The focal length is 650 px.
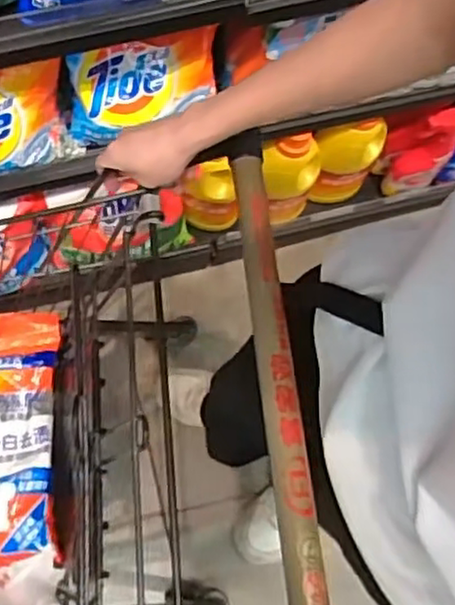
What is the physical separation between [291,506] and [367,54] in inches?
12.48

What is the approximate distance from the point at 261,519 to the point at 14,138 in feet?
2.760

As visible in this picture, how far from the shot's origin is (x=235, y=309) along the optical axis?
145.5 centimetres

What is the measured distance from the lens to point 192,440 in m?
1.371

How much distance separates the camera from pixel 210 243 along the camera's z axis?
1.356 meters

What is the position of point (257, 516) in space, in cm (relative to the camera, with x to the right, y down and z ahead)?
(4.0, 37.0, 133.5)

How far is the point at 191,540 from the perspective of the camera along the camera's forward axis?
1.324 meters

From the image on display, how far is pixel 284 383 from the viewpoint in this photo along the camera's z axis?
51.9cm

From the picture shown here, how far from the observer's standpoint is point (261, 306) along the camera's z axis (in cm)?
54.0

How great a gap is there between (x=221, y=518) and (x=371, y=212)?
65.8 centimetres

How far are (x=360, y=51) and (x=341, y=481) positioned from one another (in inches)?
12.65

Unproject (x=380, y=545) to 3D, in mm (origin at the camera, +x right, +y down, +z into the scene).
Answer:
(103, 165, 547)

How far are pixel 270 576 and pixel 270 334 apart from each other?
3.003ft

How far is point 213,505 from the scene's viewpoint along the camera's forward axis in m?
1.353

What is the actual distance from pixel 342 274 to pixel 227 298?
2.940 feet

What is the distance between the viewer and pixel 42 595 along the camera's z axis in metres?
0.846

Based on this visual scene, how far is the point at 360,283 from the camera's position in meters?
0.545

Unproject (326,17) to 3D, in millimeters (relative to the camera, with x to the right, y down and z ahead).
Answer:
(130, -369, 823)
